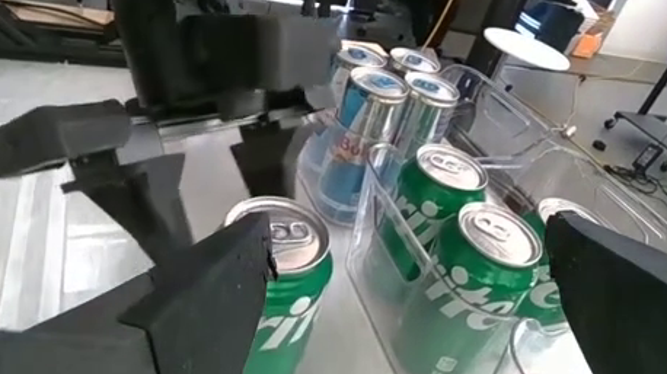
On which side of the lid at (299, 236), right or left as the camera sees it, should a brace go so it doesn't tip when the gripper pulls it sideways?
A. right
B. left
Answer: A
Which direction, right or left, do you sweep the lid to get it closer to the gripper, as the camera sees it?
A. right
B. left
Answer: A
